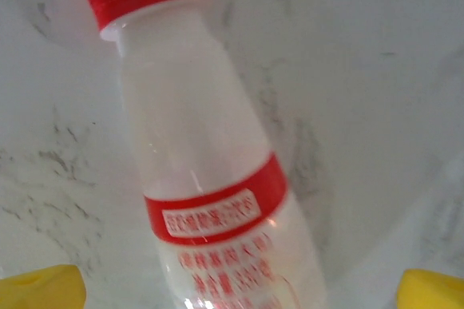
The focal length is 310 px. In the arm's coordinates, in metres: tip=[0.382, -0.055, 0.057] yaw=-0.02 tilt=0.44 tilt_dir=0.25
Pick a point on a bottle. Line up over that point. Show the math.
Bottle: pixel (238, 255)
Where the gripper would land: (239, 281)
Error right in the image ≈ -0.002 m
Error up in the image ≈ 0.014 m
Image right, in the arm's axes = (cos(yaw), sin(yaw)) = (cos(-0.02), sin(-0.02)) = (1.000, -0.020)
Image up, in the arm's axes = (-sin(yaw), cos(yaw)) = (0.020, 1.000)
Move = error right × image right + error up × image up = -0.002 × (1.000, -0.020) + 0.014 × (0.020, 1.000) = (-0.002, 0.014) m
New position = tip + move = (0.382, -0.055) + (-0.002, 0.014) = (0.380, -0.041) m
Distance to move = √((-0.002)² + 0.014²) = 0.014 m
Already lined up (within 0.02 m)? 0.014 < 0.02, so yes
